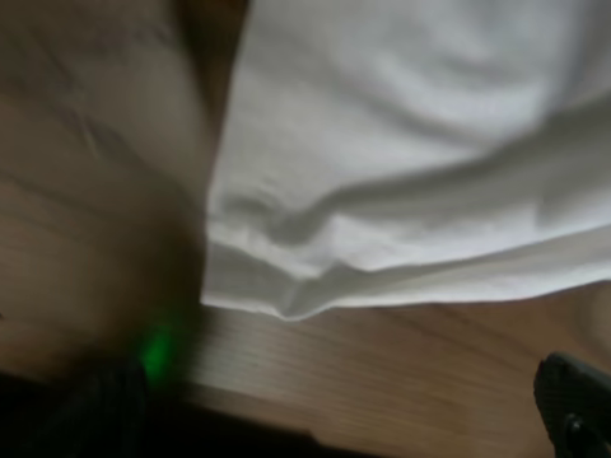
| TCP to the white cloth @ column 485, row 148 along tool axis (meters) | 0.049 |
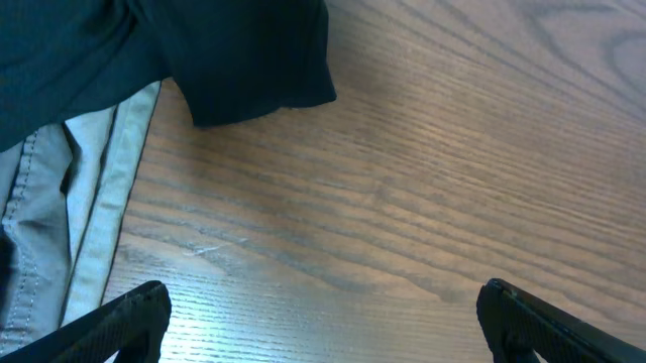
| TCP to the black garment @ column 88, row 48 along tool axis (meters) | 0.102 |
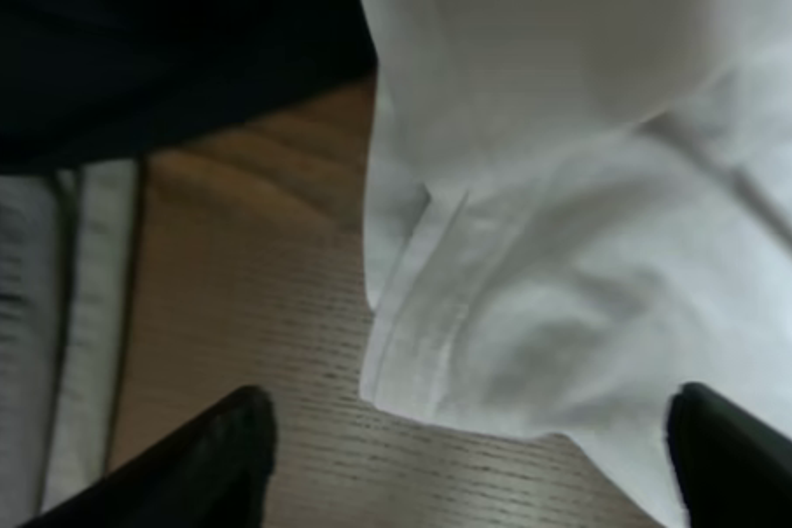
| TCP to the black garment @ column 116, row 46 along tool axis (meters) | 0.072 |
